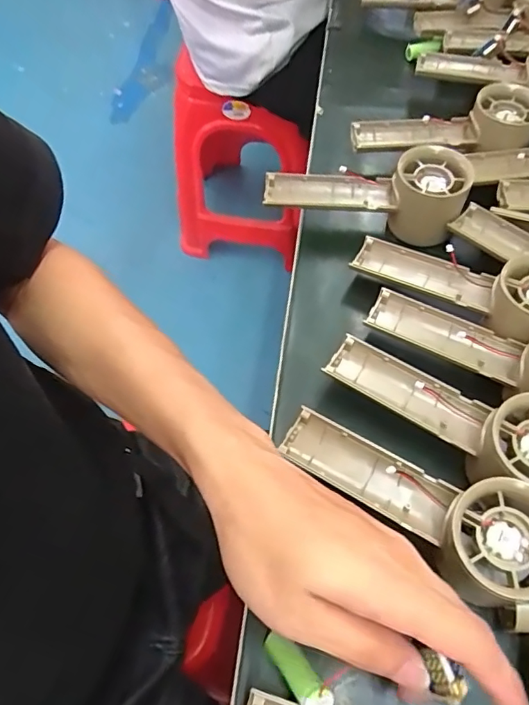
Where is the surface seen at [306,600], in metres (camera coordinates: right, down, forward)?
(0.017, 0.097, 0.195)

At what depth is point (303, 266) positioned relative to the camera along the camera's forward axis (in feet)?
1.354

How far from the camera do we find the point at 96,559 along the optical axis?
1.215 feet

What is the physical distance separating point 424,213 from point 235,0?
66.0 centimetres

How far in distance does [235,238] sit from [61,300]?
1.033m

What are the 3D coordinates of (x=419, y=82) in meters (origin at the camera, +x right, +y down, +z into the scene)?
(0.157, -0.271, 0.508)

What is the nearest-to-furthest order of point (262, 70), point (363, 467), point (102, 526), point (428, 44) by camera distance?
point (363, 467) < point (102, 526) < point (428, 44) < point (262, 70)

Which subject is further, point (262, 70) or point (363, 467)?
point (262, 70)

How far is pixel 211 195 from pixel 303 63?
0.820 meters

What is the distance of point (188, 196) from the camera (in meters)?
1.309

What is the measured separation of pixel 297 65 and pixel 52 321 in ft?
2.348

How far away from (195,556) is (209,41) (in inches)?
33.33

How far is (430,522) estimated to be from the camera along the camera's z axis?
27.5cm

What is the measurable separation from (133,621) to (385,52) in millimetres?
641

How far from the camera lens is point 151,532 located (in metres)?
0.443

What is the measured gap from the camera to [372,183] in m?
0.409

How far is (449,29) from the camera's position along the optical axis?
536mm

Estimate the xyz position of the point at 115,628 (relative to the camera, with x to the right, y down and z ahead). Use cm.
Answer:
(-11.8, 22.3, 41.0)

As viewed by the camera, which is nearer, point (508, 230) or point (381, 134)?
point (508, 230)

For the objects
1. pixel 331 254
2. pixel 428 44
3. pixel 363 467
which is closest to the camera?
pixel 363 467

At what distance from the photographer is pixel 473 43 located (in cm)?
51.4

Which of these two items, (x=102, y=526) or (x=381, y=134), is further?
(x=381, y=134)

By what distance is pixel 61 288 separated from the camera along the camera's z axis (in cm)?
32.0
